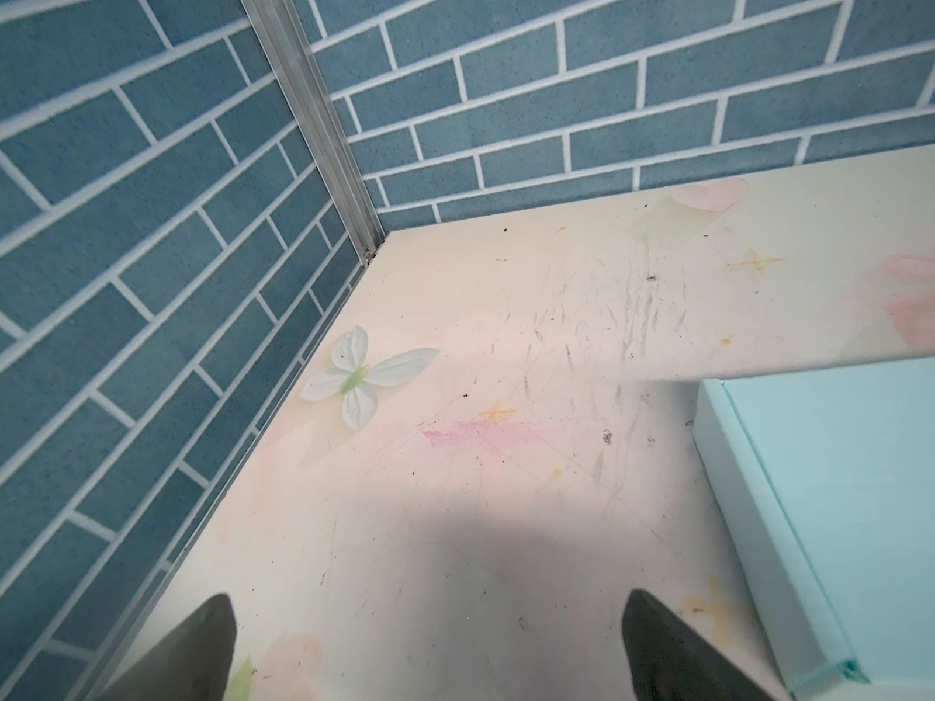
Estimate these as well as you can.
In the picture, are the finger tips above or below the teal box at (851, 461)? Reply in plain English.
In the picture, the finger tips are below the teal box at (851, 461).
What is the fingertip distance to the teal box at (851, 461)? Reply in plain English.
Measured from the fingertips, the teal box at (851, 461) is 157 mm away.
